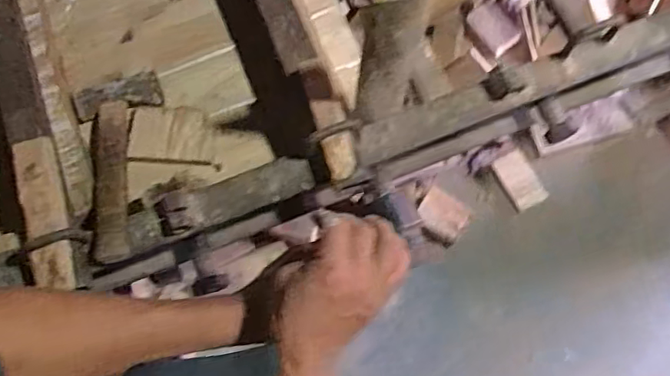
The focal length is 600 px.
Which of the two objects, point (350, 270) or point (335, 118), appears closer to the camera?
point (350, 270)

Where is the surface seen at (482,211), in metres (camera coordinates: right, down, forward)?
(0.391, 0.062, 1.576)

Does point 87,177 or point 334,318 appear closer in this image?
point 334,318

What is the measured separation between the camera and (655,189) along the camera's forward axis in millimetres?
1558

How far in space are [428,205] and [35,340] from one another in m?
1.158

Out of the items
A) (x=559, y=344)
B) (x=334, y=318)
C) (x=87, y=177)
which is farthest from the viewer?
(x=559, y=344)

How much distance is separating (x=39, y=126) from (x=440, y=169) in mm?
1024

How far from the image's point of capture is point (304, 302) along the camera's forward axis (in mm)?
471

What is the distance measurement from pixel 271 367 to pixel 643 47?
2.195ft

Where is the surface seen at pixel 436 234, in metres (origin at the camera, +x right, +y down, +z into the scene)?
(0.254, 0.116, 1.486)

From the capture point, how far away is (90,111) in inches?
33.95

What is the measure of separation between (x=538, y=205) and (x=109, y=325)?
51.34 inches

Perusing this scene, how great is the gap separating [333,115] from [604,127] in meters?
1.129

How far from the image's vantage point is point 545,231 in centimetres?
154.7

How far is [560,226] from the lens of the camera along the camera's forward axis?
154.6 cm

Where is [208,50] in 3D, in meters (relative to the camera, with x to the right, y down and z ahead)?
(-0.191, -0.209, 0.903)

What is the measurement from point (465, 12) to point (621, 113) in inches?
19.77

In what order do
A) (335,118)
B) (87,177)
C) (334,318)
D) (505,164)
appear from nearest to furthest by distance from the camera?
(334,318) < (335,118) < (87,177) < (505,164)

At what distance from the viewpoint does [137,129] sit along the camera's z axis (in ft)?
2.742

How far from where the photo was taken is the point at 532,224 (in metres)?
1.558

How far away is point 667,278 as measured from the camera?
4.869ft

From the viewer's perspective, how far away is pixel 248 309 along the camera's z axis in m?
0.527

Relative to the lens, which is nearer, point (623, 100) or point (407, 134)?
point (407, 134)
